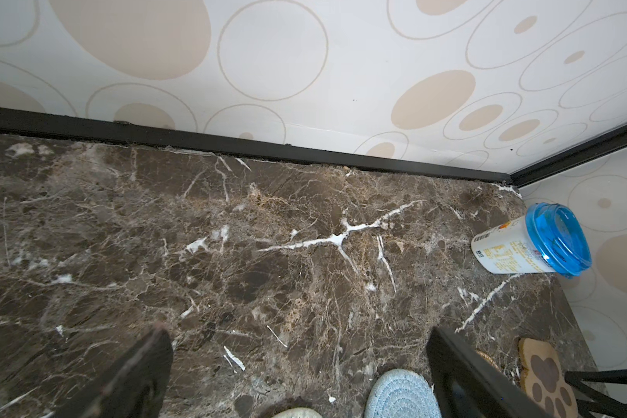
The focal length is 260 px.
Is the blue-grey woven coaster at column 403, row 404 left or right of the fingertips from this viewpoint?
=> right
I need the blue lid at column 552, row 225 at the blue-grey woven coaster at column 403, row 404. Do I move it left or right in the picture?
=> left
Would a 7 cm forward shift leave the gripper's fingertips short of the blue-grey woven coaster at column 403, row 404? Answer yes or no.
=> yes
